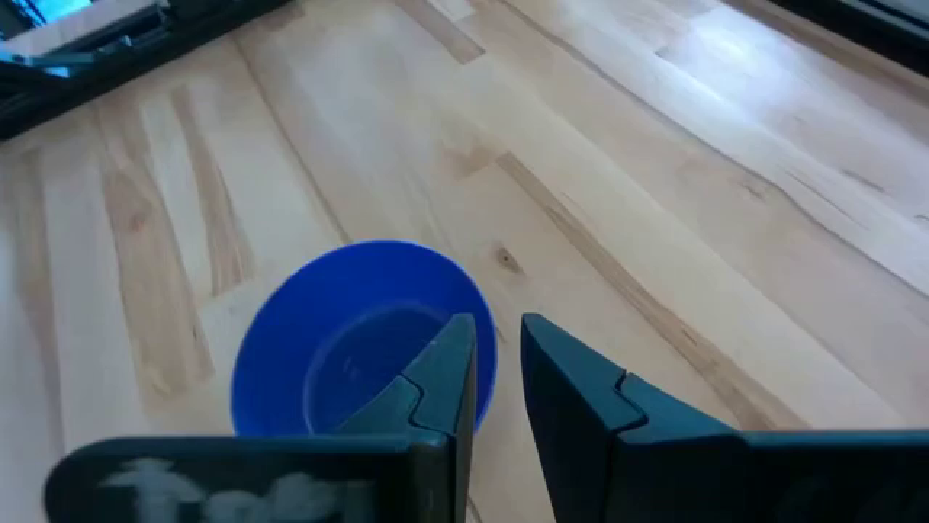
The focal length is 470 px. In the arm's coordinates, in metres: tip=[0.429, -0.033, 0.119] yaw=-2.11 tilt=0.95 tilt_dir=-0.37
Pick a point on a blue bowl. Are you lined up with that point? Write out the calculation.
Blue bowl: at (356, 313)
Where the gripper would land if lowered straight down: (547, 448)
Offset right in the image ≈ -0.095 m
Offset up in the image ≈ 0.070 m
Image right, in the arm's axes = (cos(yaw), sin(yaw)) = (cos(-2.11), sin(-2.11)) = (-0.513, -0.858)
Image up, in the arm's axes = (-sin(yaw), cos(yaw)) = (0.858, -0.513)
Move = offset right × image right + offset up × image up = -0.095 × (-0.513, -0.858) + 0.070 × (0.858, -0.513) = (0.109, 0.046) m
Goal = tip + move = (0.429, -0.033) + (0.109, 0.046) = (0.538, 0.013) m
Distance to move = √(0.109² + 0.046²) = 0.118 m
Lined up (within 0.02 m)? 0.118 ≥ 0.02, so no
